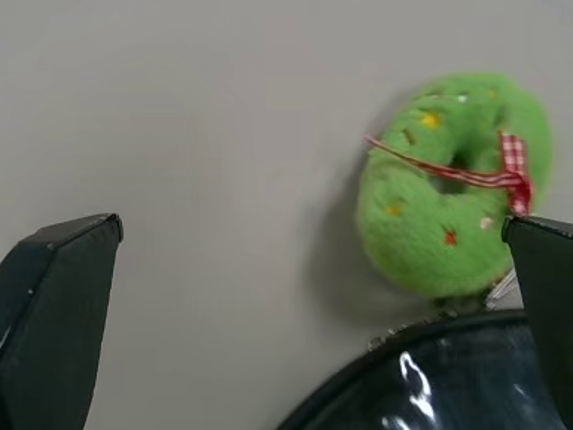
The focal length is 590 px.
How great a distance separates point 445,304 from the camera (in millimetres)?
166

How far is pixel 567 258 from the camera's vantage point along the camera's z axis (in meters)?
0.087

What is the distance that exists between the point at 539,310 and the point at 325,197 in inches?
3.84

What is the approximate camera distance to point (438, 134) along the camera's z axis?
0.548ft

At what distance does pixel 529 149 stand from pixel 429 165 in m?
0.030

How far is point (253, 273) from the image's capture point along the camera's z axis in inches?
6.73

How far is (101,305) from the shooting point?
0.304 ft

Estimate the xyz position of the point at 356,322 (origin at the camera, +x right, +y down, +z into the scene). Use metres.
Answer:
(0.019, 0.029, 0.165)

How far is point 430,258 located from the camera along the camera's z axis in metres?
0.151

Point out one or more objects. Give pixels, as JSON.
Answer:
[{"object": "small green ring toy", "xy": [453, 189]}]

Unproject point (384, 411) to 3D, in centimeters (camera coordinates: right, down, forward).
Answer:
(2.3, 4.6, 14.2)

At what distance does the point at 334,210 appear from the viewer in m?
0.184

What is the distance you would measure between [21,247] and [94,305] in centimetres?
1.7

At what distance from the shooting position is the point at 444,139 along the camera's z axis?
16.7 cm

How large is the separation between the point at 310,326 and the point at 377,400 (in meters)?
0.028
